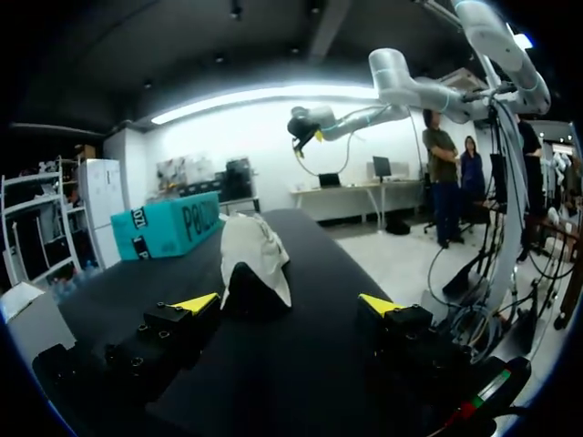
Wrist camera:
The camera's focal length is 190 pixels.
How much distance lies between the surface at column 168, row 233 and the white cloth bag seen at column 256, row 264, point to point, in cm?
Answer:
38.2 cm
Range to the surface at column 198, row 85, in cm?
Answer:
237.5 cm
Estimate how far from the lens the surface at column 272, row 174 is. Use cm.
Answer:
323.6 cm
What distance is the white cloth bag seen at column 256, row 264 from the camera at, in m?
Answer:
0.202 m
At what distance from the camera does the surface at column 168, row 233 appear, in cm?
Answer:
44.8 cm
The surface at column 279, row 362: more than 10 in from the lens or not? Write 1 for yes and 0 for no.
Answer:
0
